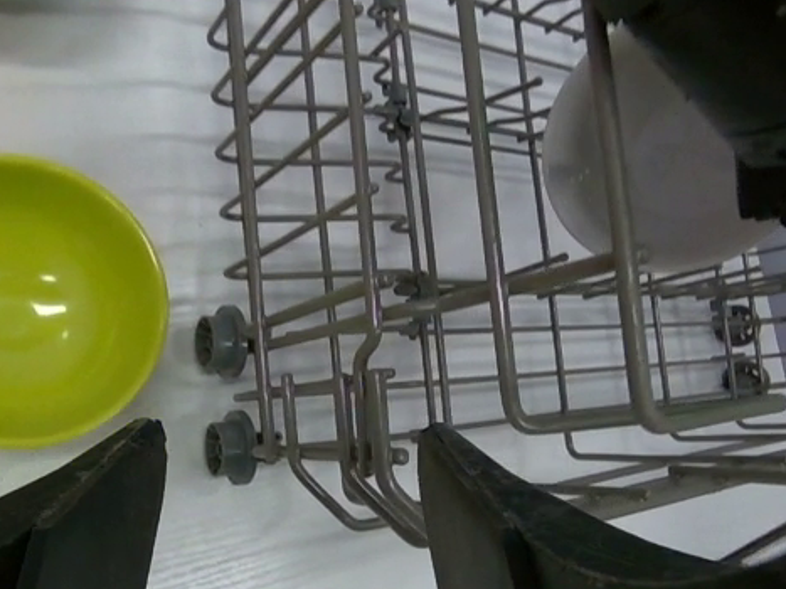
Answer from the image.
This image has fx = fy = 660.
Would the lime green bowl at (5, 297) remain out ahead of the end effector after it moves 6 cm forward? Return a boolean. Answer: True
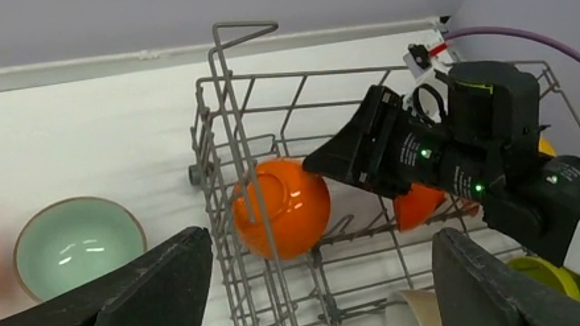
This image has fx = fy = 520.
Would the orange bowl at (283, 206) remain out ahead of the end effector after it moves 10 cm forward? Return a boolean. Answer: True
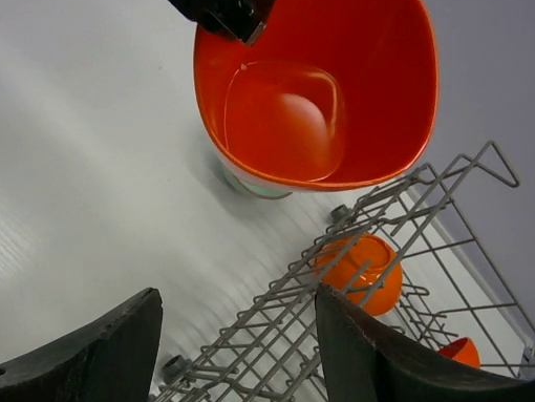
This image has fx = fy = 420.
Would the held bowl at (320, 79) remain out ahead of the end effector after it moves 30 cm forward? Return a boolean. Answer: False
